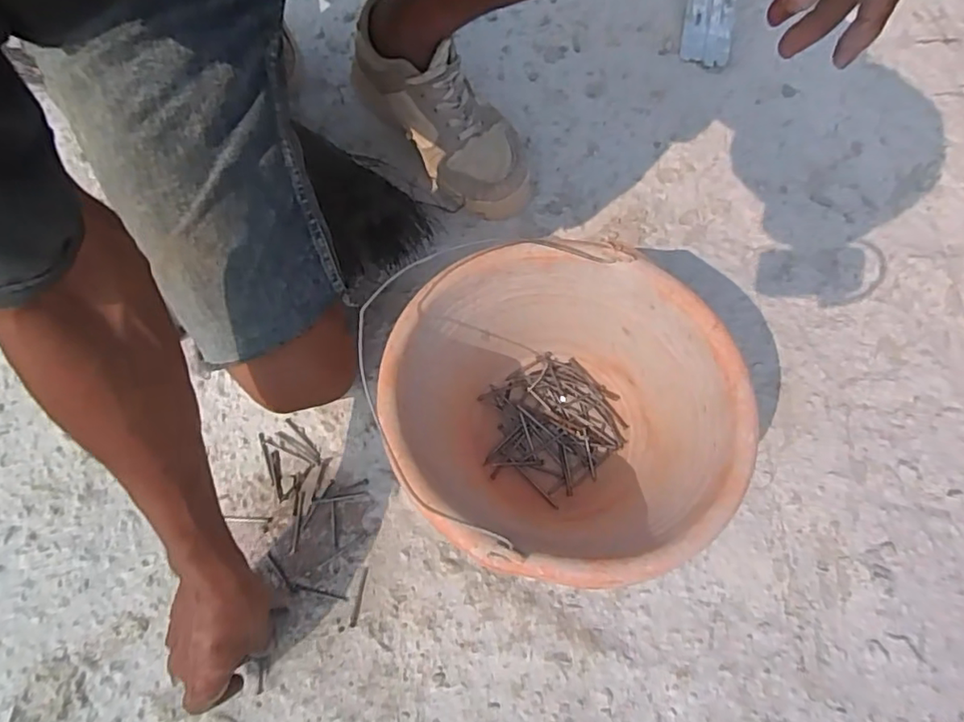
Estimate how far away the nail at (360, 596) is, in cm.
53.2
